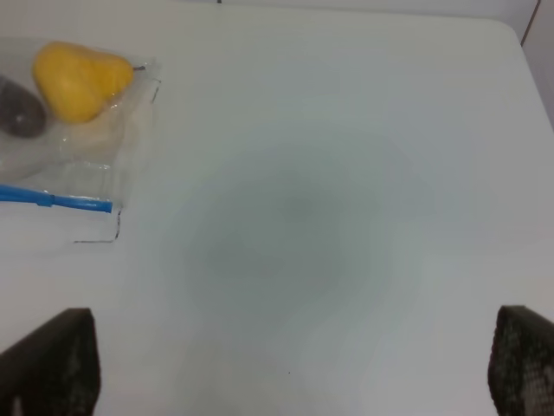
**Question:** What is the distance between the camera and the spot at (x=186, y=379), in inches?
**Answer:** 14.3 in from the camera.

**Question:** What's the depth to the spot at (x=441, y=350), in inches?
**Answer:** The spot at (x=441, y=350) sits about 14.9 in away.

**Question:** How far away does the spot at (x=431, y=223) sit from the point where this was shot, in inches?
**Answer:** Roughly 17.9 in.

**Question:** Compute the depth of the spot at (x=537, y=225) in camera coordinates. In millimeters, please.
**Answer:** 453 mm.

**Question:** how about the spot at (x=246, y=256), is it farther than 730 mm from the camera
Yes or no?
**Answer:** No

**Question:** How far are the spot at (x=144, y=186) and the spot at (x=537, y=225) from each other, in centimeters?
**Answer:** I'd say 34.9 cm.

